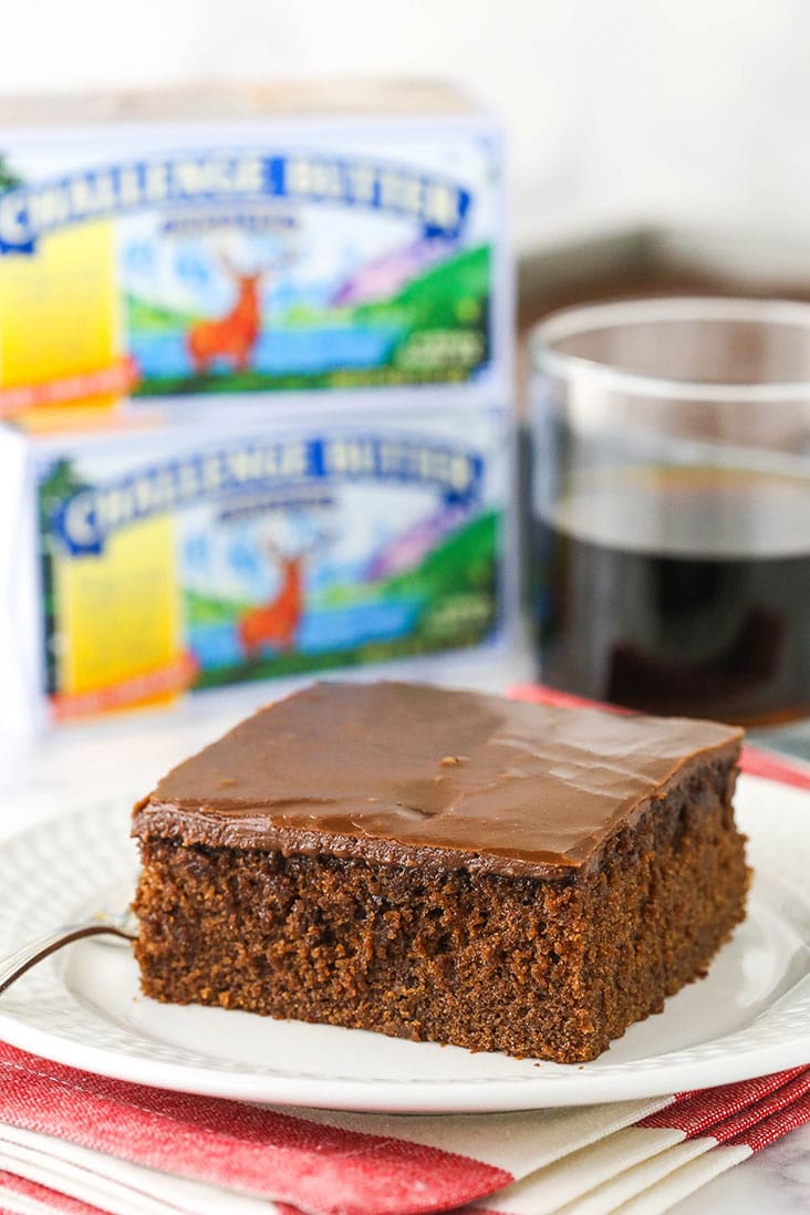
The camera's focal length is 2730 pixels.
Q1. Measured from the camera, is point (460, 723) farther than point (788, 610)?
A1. Nope

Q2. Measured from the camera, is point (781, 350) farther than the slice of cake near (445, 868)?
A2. Yep

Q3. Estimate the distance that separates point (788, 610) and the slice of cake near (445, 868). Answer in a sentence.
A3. Point (788, 610) and the slice of cake near (445, 868) sit about 168 millimeters from each other.

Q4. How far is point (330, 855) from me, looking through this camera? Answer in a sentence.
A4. Point (330, 855) is at a depth of 439 millimeters.

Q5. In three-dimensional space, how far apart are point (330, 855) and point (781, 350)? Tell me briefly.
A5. Straight-line distance, point (330, 855) to point (781, 350): 229 millimeters.

